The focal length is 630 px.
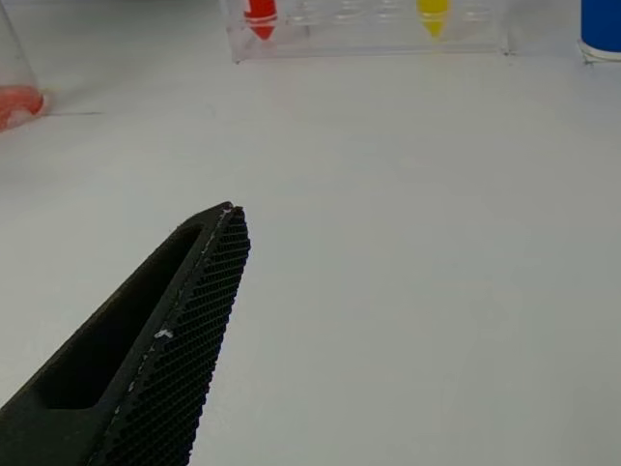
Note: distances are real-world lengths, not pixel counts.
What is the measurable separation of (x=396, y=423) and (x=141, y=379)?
179 millimetres

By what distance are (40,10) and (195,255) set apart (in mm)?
722

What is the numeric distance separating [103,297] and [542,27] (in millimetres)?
439

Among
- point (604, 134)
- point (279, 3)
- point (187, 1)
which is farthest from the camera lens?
point (187, 1)

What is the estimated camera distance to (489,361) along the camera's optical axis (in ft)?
0.865

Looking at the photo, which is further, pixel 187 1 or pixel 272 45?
pixel 187 1

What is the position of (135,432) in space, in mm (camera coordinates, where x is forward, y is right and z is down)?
(84, -21, 25)

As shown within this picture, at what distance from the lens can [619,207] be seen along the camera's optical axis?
0.334m

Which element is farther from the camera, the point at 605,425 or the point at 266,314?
the point at 266,314

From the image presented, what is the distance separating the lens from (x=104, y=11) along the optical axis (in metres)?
0.714

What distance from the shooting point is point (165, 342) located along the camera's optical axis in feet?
0.308

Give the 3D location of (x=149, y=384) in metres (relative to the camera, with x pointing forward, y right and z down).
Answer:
(0.088, -0.021, 0.020)

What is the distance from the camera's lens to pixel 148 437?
8.7 centimetres

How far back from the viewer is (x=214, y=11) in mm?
678

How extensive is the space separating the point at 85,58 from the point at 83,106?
105 millimetres

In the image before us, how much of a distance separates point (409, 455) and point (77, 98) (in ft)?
1.379

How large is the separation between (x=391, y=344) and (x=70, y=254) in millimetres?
190

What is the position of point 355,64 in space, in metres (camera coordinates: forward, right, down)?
(0.530, 0.040, -0.140)

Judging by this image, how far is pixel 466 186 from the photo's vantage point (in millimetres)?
371

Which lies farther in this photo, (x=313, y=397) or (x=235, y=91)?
(x=235, y=91)

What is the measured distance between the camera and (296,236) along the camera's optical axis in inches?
14.03

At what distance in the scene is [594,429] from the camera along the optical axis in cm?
22.7

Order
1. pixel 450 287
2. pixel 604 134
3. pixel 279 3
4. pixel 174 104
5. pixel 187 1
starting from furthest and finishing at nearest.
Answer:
pixel 187 1 → pixel 279 3 → pixel 174 104 → pixel 604 134 → pixel 450 287
